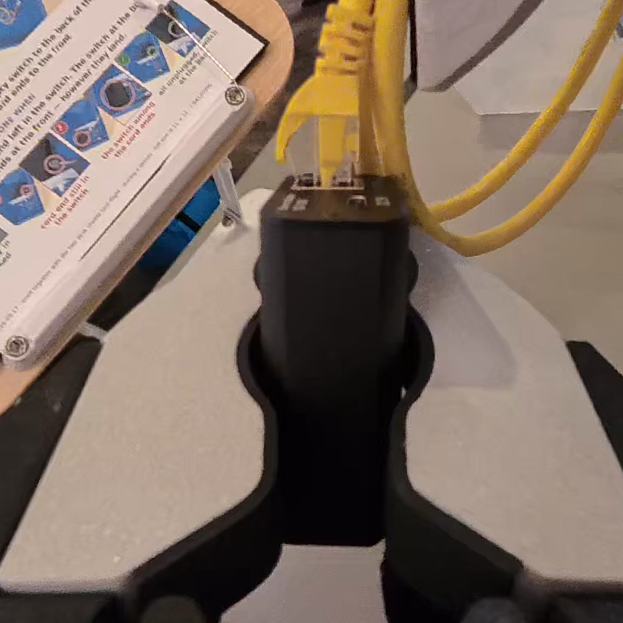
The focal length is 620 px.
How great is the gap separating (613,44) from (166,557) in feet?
1.076

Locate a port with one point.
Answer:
(327, 179)

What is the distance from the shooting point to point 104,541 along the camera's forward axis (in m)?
0.068

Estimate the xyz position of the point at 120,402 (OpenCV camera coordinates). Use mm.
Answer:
(-25, 12, 85)

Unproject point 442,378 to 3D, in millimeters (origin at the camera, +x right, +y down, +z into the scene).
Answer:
(19, 9, 87)

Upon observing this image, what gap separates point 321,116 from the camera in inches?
4.16

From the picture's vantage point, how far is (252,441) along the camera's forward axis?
0.257 ft

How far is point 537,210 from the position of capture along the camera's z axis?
17.4 centimetres

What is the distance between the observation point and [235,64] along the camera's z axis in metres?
0.385

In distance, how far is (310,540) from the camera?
99 mm

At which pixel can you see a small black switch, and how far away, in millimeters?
(331, 342), 86 millimeters

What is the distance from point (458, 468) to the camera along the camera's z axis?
0.242 feet

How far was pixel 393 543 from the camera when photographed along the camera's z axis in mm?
78
